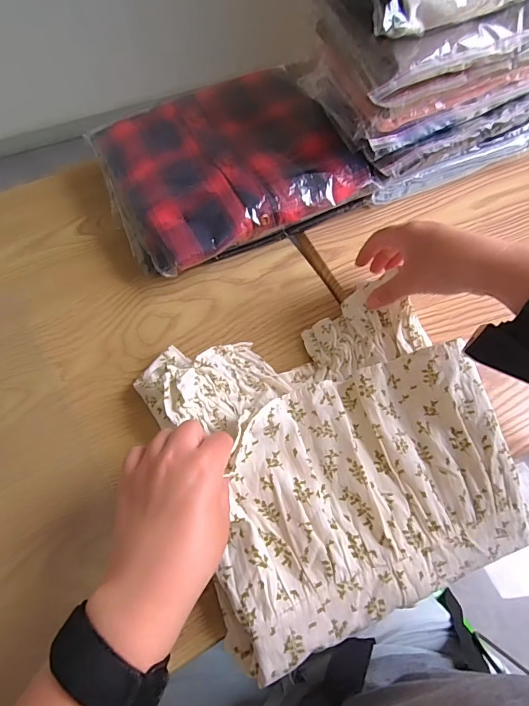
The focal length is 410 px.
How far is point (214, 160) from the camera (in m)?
0.466
